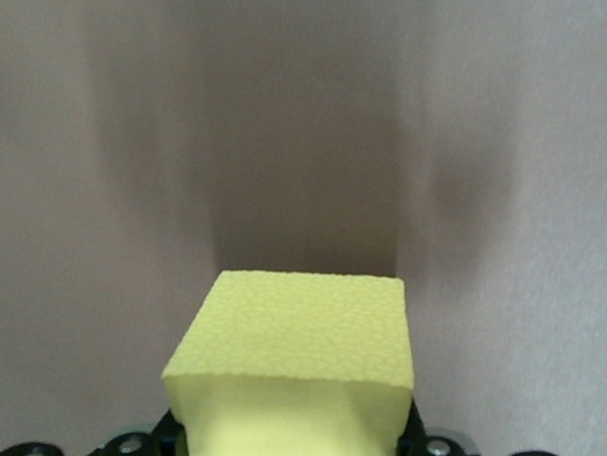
Question: How much distance separates the camera from the spot at pixel 277,269, in centimetres? No need to be exact.
Answer: approximately 19cm

Question: How much distance separates the camera from the spot at pixel 419,347, in centimetres? No need to be exact.
Answer: approximately 18cm

Question: Tell me if the spot at pixel 526,182 is farther away than the spot at pixel 169,218. Return a boolean.
Answer: false

Question: Calculate the distance from the spot at pixel 277,269 to the spot at pixel 526,182. In centimetres, please. No need to be exact.
Answer: approximately 9cm

